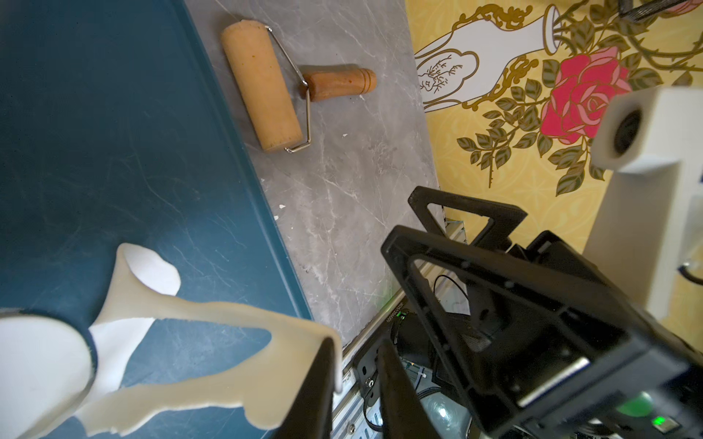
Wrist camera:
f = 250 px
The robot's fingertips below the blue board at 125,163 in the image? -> Yes
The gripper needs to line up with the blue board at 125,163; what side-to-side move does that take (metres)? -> 0.155 metres to the left
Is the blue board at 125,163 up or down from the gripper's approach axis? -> Up
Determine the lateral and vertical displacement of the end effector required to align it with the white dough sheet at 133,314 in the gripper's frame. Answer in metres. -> 0.146 metres to the left; 0.042 metres down
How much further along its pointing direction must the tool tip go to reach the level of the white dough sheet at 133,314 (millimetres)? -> About 54 millimetres
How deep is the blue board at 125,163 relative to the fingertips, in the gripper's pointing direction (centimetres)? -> About 10.0 centimetres
